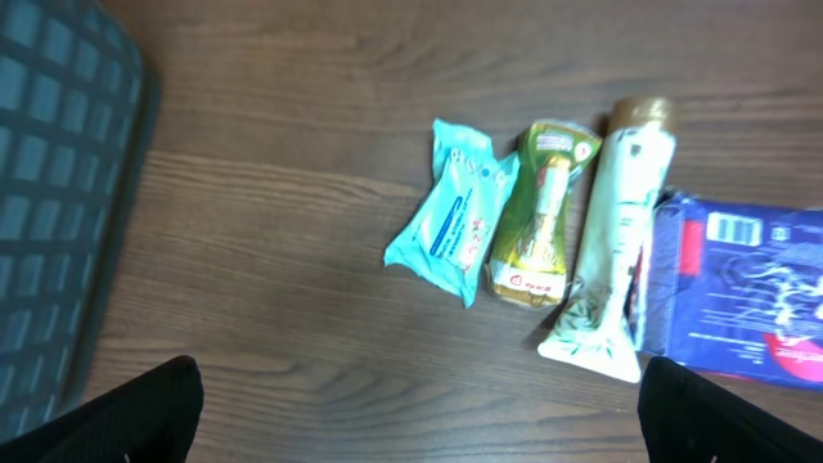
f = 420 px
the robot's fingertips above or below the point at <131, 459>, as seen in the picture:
above
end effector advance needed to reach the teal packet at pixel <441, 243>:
213 millimeters
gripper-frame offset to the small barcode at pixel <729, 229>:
right: 216 millimeters, then down: 50 millimeters, then forward: 184 millimeters
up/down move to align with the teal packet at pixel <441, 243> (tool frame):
down: 76 millimeters
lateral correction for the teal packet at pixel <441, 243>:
right: 22 millimeters
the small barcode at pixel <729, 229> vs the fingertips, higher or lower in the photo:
higher
